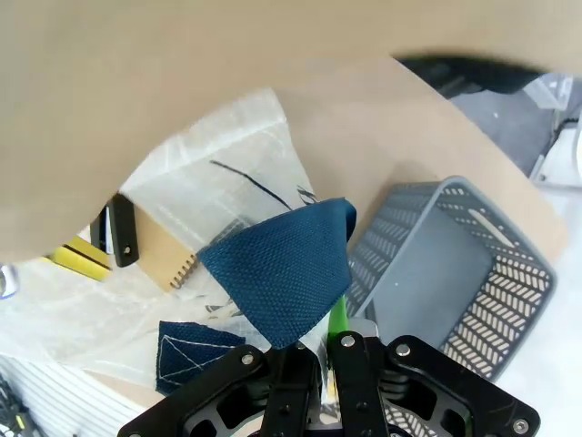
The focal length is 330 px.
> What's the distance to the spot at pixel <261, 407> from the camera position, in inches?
4.1 inches.
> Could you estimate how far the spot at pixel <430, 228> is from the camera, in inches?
15.5 inches.
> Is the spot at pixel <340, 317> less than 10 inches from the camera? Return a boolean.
True
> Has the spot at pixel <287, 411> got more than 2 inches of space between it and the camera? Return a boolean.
True
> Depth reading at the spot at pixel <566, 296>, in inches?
16.8 inches.
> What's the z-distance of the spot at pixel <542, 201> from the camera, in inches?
15.6 inches.
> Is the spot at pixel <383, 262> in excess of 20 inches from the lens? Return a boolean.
False
